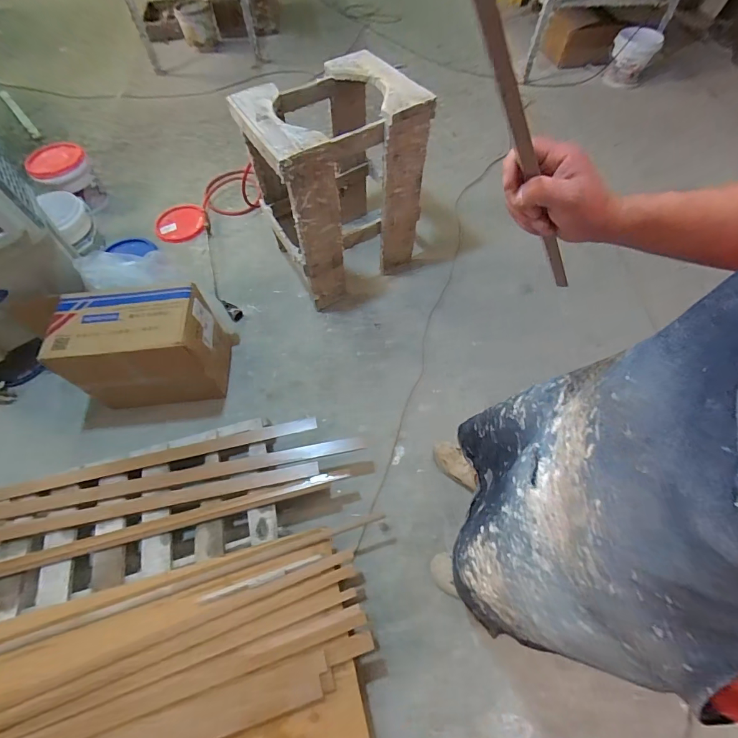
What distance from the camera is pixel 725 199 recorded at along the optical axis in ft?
1.17

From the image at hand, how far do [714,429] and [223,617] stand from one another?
3.833 feet

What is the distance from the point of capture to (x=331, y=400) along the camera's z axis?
59.61 inches

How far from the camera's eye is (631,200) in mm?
371

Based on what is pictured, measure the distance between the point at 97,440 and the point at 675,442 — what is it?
5.693ft

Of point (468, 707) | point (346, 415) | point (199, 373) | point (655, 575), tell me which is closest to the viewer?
point (655, 575)

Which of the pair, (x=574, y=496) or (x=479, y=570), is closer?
(x=574, y=496)

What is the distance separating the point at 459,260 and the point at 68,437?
173.4 centimetres

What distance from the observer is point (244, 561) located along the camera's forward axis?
3.656ft

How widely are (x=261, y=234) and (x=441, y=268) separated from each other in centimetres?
91.1

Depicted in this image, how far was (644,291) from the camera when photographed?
1548mm

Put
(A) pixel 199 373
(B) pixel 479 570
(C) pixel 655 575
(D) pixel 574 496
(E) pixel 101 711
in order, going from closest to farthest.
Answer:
1. (C) pixel 655 575
2. (D) pixel 574 496
3. (B) pixel 479 570
4. (E) pixel 101 711
5. (A) pixel 199 373

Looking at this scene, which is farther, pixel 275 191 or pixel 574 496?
pixel 275 191

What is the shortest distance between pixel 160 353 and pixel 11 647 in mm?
798

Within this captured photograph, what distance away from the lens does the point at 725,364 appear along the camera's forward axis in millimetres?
236

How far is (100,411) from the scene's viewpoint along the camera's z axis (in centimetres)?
146.9

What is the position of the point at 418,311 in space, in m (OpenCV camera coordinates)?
(0.214, -0.259, 1.718)

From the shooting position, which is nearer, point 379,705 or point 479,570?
point 479,570

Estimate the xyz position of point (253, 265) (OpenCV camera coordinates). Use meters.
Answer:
(-0.553, -0.497, 1.815)

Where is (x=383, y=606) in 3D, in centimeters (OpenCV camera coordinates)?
(3.7, 67.5, 119.4)

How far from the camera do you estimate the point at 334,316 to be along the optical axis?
5.564ft

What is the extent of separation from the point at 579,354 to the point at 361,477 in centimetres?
95.9

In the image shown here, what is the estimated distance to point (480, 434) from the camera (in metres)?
0.95
